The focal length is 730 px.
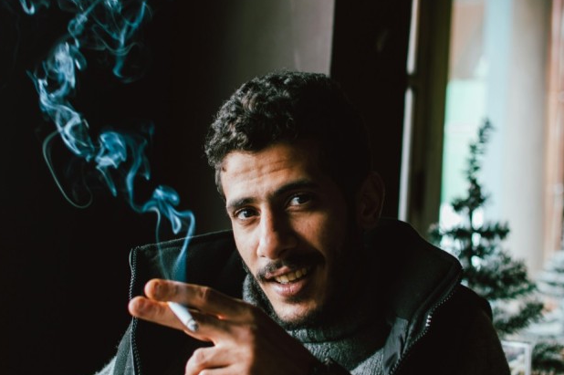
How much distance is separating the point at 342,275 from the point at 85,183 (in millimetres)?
860

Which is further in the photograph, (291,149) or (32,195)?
(32,195)

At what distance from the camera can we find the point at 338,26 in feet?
6.79

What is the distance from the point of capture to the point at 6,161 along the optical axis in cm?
180

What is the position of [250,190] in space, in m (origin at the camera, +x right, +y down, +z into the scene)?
(-0.06, 0.01, 1.39)

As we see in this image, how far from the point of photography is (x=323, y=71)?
2063 millimetres

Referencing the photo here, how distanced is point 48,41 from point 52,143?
0.85 ft

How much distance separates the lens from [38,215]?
1.89 m

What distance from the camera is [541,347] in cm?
234

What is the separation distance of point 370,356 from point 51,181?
96 centimetres

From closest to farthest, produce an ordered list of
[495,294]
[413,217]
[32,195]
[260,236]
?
[260,236] → [32,195] → [495,294] → [413,217]

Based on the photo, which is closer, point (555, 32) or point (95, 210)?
point (95, 210)

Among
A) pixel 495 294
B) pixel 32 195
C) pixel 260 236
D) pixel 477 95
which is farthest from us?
pixel 477 95

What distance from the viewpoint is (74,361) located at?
2.04m

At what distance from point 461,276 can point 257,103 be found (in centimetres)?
51

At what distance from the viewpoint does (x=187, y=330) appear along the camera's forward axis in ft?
3.49

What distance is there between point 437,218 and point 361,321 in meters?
1.89

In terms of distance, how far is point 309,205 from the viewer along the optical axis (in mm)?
1406

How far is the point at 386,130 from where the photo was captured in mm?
2384

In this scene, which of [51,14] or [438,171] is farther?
[438,171]

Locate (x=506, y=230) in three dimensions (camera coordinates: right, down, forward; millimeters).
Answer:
(689, 132, 2231)

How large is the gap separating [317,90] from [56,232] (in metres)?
0.88

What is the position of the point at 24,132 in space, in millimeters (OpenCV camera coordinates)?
(-643, -137, 1838)
